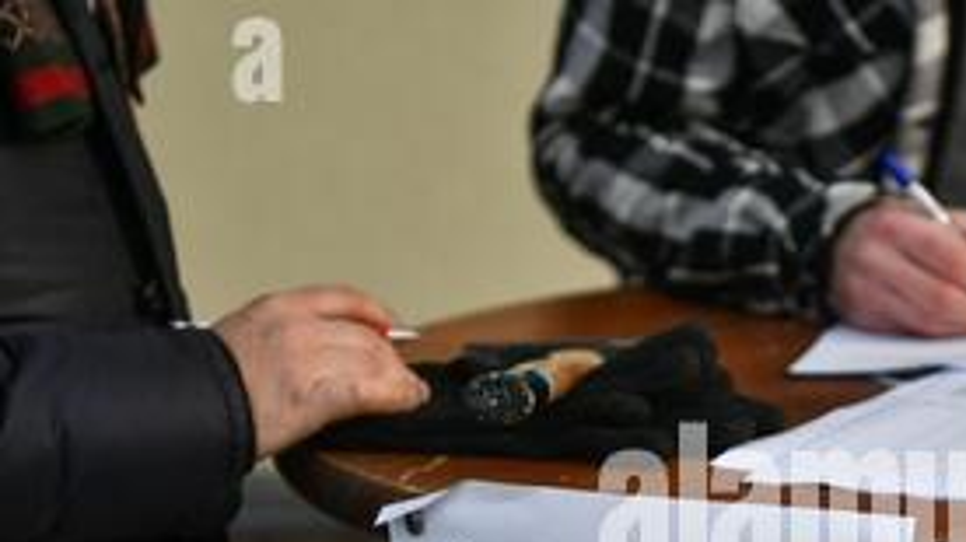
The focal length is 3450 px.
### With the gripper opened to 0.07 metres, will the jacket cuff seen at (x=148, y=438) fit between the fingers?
Nope.

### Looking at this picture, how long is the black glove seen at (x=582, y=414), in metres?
0.25 metres.

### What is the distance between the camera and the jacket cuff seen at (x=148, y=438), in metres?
1.78 metres.

